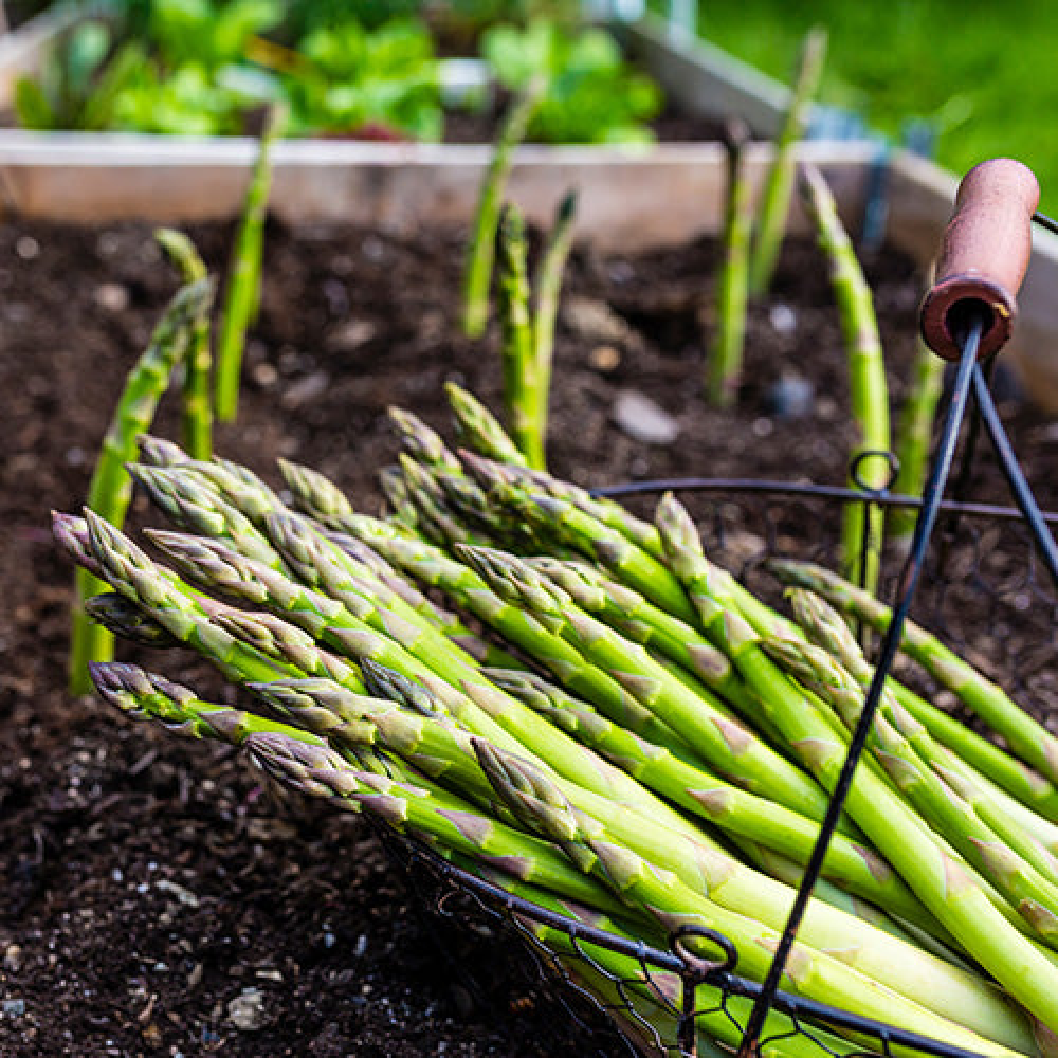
Length of the straight line joining the surface at column 405, row 684 and the asparagus spear @ column 384, row 650?
Roughly 1.2 cm in a straight line.
Need depth of the asparagus spear @ column 384, row 650 from the camera.
45.5 cm.
Tell me how far into the scene the surface at column 37, row 756 sits, measured from the camera.
54.9 cm from the camera.
Could you estimate how far the surface at column 30, row 874 is from the camera?
51.7 cm from the camera.
Depth reading at the surface at column 320, row 599?
I'd estimate 45.9 cm.
Find the depth of the surface at column 405, row 684.
Roughly 44.9 cm.
